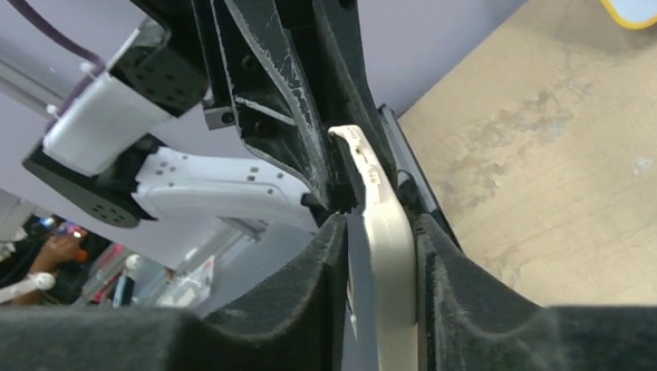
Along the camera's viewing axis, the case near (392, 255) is 12.1 centimeters out.
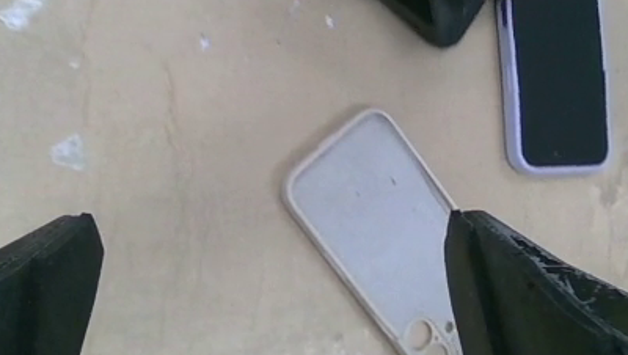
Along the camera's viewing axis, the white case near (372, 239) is 37.1 centimeters out.
